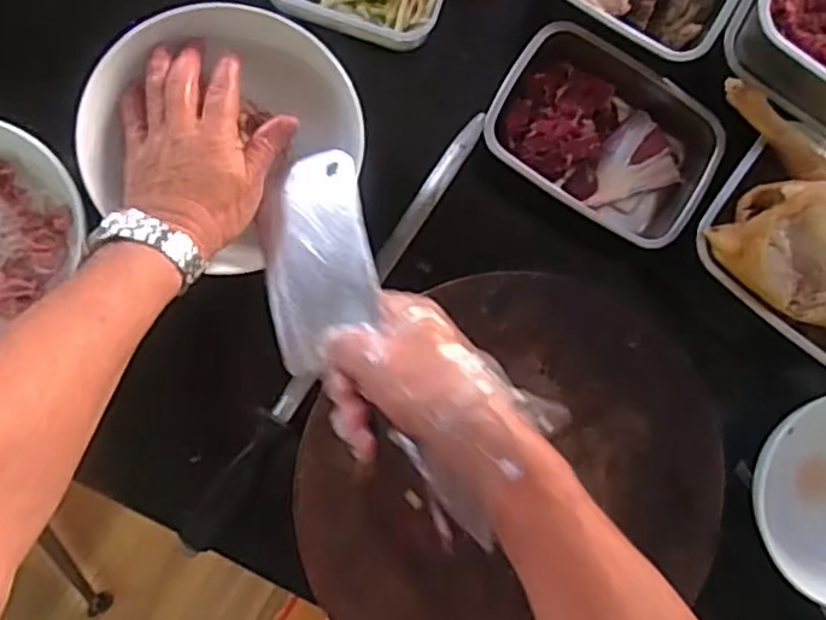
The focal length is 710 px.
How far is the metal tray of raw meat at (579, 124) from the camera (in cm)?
60.3
